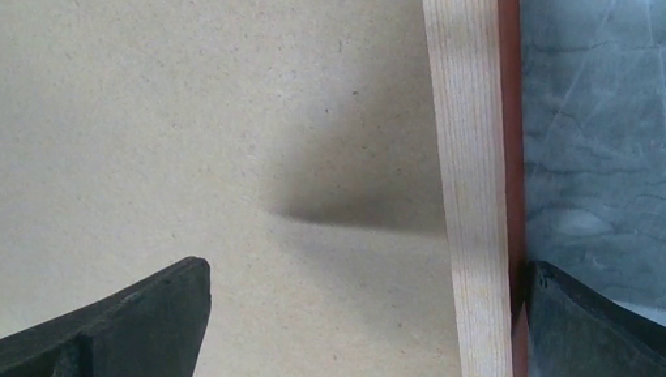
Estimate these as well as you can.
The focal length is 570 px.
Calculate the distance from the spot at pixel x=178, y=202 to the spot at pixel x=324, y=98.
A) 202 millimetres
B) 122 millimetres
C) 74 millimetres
C)

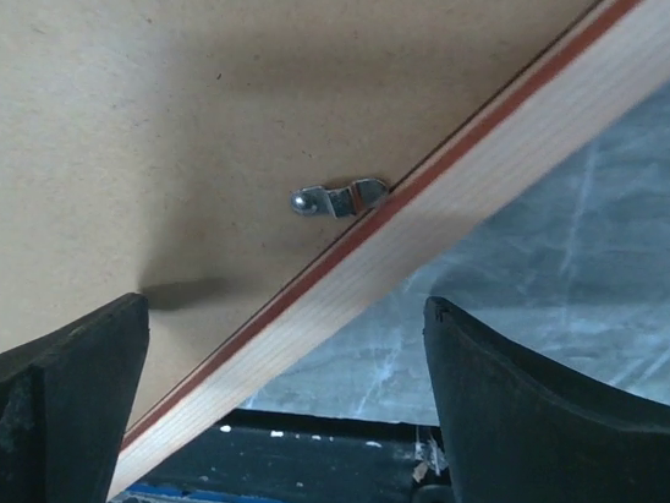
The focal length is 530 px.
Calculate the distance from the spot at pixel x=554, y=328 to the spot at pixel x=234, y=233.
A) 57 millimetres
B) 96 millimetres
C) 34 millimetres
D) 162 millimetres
B)

